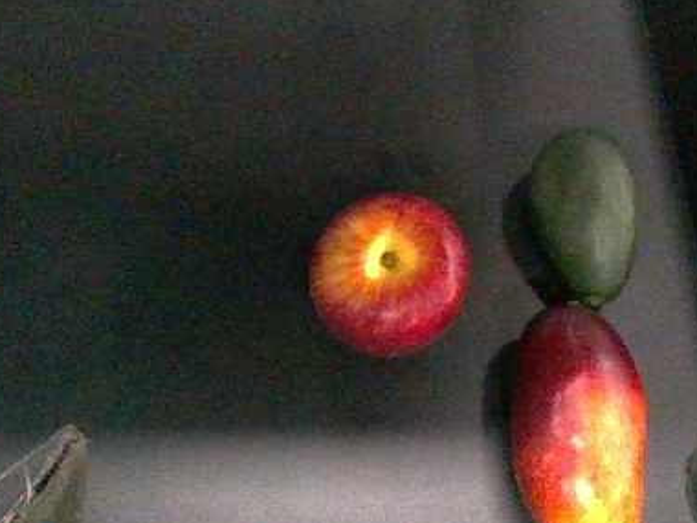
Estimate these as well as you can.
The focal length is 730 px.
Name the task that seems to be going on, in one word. Sorting
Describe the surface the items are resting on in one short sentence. The items rest on a plain, dark grey surface.
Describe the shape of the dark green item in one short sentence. It is a smooth oval, a bit like an egg.
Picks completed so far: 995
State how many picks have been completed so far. 995 picks
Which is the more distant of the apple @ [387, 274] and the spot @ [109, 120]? the spot @ [109, 120]
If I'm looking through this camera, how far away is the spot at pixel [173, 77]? 472 mm
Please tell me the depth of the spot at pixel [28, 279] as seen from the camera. 407 mm
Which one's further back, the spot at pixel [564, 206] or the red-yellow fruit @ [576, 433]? the spot at pixel [564, 206]
